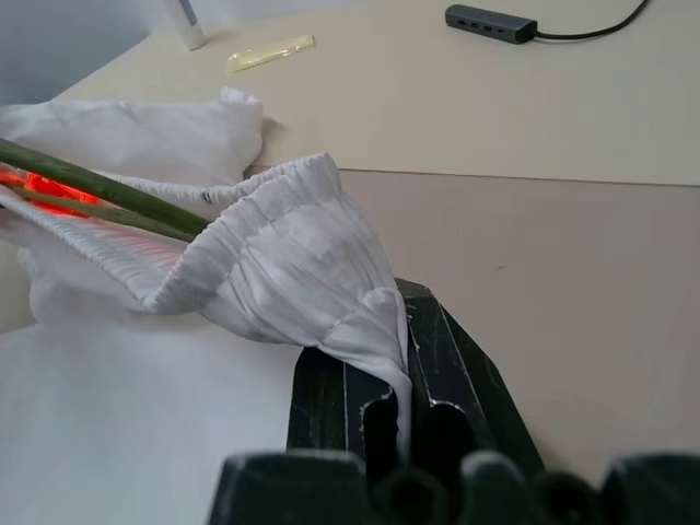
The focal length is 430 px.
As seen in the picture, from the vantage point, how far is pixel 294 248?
65 mm

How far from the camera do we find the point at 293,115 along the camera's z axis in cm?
43.7

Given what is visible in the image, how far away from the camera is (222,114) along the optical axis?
329 millimetres

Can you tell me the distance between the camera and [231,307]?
0.222 feet

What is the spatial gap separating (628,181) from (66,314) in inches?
13.18

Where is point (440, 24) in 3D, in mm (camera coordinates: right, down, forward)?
(111, -273, 502)

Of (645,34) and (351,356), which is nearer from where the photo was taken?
(351,356)

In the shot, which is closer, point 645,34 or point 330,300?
point 330,300

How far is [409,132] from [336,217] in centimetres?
30.9

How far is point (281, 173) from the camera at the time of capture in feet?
0.237

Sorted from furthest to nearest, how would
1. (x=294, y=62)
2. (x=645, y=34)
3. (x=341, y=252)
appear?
1. (x=294, y=62)
2. (x=645, y=34)
3. (x=341, y=252)

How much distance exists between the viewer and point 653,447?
15.8 cm

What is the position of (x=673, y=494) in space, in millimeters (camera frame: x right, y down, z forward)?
(37, 27, 49)

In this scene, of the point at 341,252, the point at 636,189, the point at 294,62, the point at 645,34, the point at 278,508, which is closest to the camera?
the point at 278,508

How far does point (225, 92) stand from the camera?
0.409 m

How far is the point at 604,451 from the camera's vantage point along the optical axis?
160 millimetres

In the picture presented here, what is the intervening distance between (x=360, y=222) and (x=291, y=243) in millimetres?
13

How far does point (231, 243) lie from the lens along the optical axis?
66 millimetres

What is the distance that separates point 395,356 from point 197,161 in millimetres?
296

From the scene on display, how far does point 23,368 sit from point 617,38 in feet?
1.681

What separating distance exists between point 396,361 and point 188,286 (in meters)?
0.034

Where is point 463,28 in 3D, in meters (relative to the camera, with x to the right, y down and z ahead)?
(0.127, -0.246, 0.461)
